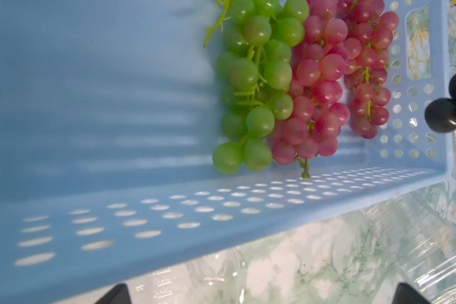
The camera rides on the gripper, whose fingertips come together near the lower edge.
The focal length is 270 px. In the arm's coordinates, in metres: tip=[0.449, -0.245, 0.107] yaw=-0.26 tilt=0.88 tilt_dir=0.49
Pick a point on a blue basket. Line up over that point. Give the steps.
Blue basket: pixel (43, 184)
Where the gripper would land: (160, 246)
Offset right in the picture ≈ -0.057 m
Offset up in the picture ≈ 0.036 m
Picture right, in the arm's axes = (cos(yaw), sin(yaw)) = (cos(-0.26), sin(-0.26)) = (0.966, -0.257)
Picture up, in the arm's axes = (-sin(yaw), cos(yaw)) = (0.257, 0.966)
Move = offset right × picture right + offset up × picture up = -0.057 × (0.966, -0.257) + 0.036 × (0.257, 0.966) = (-0.046, 0.049) m
Goal = tip + move = (0.449, -0.245) + (-0.046, 0.049) = (0.403, -0.196) m
Length of the move = √((-0.046)² + 0.049²) = 0.067 m
Lined up before moving (within 0.02 m)? 0.067 ≥ 0.02, so no
